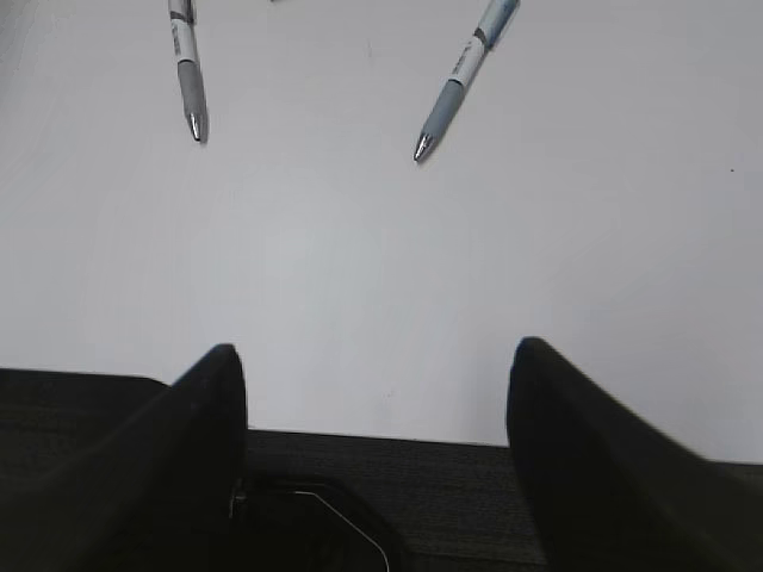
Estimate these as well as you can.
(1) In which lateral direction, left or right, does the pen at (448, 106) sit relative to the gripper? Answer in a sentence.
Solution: To bring the tool in line with the pen at (448, 106), nudge it right.
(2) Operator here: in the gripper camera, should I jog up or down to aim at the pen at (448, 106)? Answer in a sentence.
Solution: To face the pen at (448, 106) head-on, the arm should shift in its camera frame up.
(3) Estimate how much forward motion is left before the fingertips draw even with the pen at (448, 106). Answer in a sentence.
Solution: The pen at (448, 106) lies ahead of the gripper tips, along the gripper axis, by 253 millimetres.
